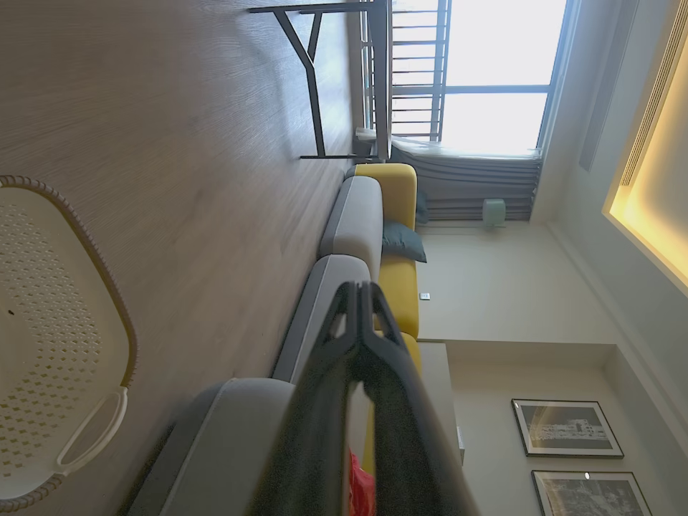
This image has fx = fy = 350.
[request] 100 centimeters: is the spot at pixel x=648, y=482 farther than that from the camera?
[reply] Yes
[request] Distance from camera to the spot at pixel x=188, y=428: does it exceed 54 centimeters?
[reply] Yes
[request] What's the range from the camera to the spot at pixel x=494, y=34 in centimetres? Roughly is fine.
[reply] 327 centimeters
